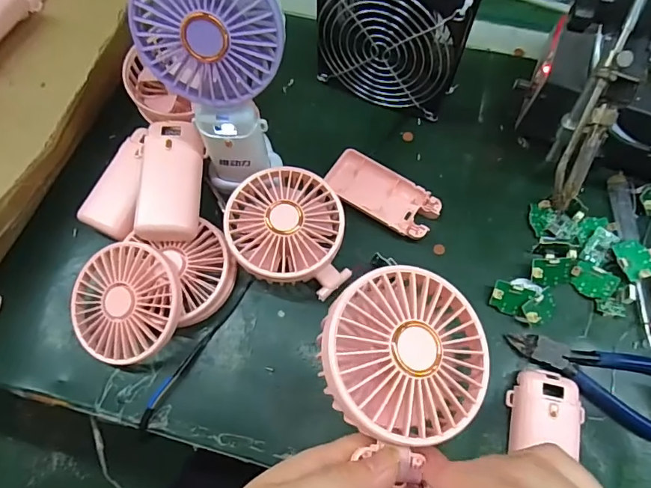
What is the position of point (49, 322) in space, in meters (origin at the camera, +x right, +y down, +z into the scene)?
(-0.215, 0.061, 0.352)

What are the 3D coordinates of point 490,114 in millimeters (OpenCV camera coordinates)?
(152, -120, 418)

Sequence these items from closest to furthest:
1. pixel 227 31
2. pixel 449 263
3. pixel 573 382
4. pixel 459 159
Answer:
pixel 227 31 < pixel 573 382 < pixel 449 263 < pixel 459 159

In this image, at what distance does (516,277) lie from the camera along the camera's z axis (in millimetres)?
357

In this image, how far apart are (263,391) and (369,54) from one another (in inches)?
11.11

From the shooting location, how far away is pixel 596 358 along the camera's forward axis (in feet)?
1.071

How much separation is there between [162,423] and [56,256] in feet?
0.548

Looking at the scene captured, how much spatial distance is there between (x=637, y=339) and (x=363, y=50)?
0.312 meters

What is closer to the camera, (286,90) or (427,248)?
(427,248)

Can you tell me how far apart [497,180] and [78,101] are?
35.9cm

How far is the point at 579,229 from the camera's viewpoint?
36.6 centimetres

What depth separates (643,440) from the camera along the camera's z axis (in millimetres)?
316

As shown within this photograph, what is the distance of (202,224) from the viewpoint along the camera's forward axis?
1.167 feet

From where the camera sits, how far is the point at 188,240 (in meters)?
0.349

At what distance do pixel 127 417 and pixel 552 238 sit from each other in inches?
13.71

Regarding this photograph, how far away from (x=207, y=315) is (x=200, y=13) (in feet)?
0.673

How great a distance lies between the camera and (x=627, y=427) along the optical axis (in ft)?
1.041

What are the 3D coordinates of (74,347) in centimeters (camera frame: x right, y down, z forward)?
(-18.9, 7.8, 34.2)

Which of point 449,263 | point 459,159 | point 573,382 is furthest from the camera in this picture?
point 459,159

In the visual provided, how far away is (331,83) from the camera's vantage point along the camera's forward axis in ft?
1.408

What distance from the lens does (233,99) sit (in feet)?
0.965

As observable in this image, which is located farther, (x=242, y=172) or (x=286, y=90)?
(x=286, y=90)

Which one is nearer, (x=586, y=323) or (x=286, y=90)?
(x=586, y=323)
